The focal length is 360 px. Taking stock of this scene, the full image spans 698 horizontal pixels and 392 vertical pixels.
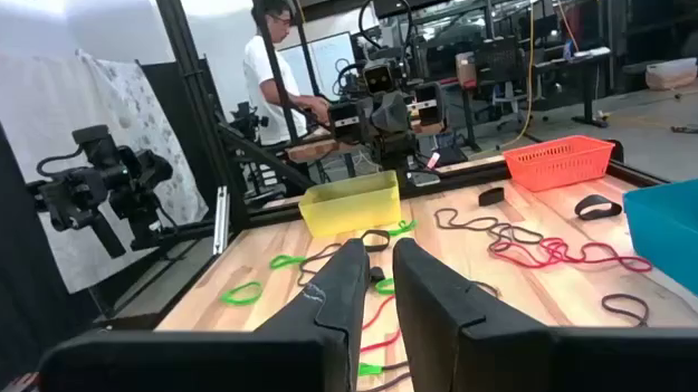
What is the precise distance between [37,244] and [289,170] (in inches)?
84.42

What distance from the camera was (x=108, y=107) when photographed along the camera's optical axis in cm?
252.2

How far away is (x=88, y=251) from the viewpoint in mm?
2294

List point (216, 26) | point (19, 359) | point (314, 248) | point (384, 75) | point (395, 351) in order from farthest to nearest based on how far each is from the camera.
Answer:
1. point (216, 26)
2. point (19, 359)
3. point (314, 248)
4. point (384, 75)
5. point (395, 351)

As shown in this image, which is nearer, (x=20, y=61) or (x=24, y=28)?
(x=20, y=61)

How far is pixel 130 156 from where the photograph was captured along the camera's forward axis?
0.838m

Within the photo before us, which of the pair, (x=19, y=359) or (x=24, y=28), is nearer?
(x=19, y=359)

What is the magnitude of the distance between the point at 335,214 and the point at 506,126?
427.9 cm

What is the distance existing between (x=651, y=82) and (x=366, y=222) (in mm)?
4980

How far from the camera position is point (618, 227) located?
1.521ft

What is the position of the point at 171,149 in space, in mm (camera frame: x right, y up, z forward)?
(-1583, 419, 3232)

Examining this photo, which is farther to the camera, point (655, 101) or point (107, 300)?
point (655, 101)

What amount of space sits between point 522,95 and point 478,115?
1.882ft

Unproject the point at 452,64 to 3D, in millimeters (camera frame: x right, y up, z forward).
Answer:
(1143, 1450, 3980)

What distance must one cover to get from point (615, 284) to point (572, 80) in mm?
4496

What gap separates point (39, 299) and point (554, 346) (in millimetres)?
2704

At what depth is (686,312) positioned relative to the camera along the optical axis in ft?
1.020

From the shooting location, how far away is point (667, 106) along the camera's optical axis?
3.711m

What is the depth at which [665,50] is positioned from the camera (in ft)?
13.243

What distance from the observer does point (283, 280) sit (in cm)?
54.1

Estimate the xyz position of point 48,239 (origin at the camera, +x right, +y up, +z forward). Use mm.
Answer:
(-1768, -257, 2124)

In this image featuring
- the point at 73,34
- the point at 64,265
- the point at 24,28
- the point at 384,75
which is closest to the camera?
the point at 384,75

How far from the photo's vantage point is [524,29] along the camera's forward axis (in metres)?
3.796
